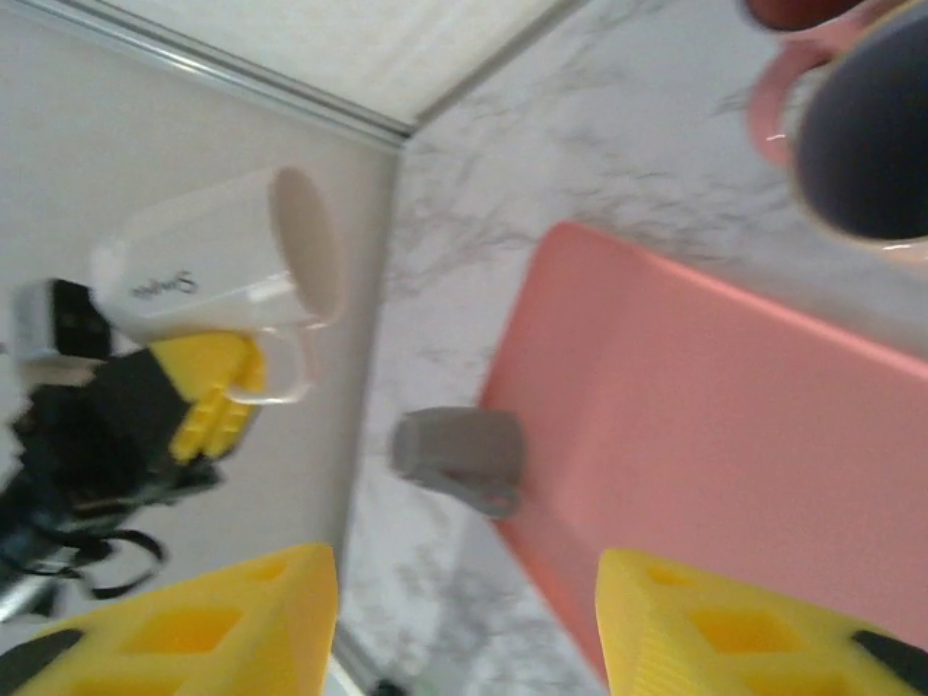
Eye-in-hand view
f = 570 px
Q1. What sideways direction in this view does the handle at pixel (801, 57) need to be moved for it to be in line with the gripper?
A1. Left

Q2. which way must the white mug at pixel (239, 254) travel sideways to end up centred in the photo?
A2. Right

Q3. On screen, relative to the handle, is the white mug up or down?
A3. Down

